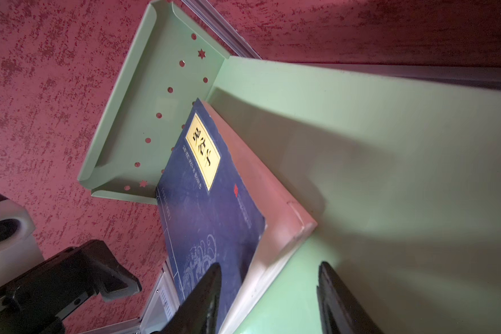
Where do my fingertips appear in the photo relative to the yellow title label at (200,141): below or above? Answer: below
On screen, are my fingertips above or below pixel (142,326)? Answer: above
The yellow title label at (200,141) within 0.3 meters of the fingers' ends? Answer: yes
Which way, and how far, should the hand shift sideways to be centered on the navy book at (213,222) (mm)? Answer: left 41 millimeters
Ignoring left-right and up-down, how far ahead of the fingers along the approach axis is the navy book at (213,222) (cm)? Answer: ~4.9 centimeters
